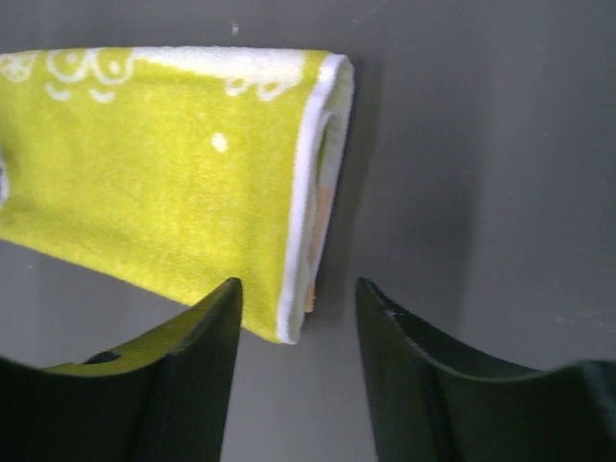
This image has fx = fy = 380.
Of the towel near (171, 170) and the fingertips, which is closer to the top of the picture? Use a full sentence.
The towel near (171, 170) is closer to the top edge than the fingertips.
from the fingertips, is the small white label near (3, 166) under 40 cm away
yes
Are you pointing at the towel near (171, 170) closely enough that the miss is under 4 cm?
no
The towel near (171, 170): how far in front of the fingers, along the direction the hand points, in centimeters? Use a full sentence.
The forward offset of the towel near (171, 170) from the gripper's fingertips along the gripper's axis is 6.9 cm.
